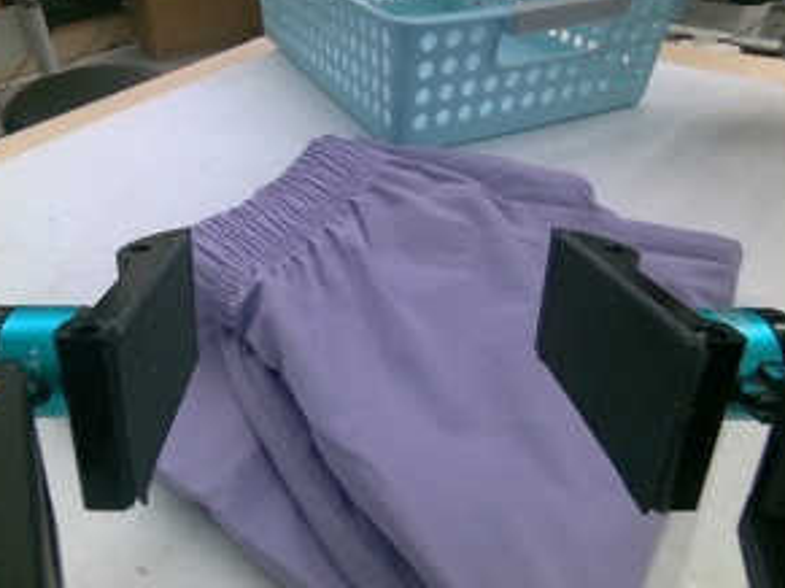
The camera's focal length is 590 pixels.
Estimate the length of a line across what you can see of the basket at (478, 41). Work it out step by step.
Real size ≈ 28.6 cm
Opposite edges: (276, 43), (659, 43)
Apparent size = 659 - 276 = 383 px
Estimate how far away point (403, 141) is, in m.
0.353
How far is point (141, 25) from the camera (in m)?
2.340
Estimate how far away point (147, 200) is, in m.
0.332
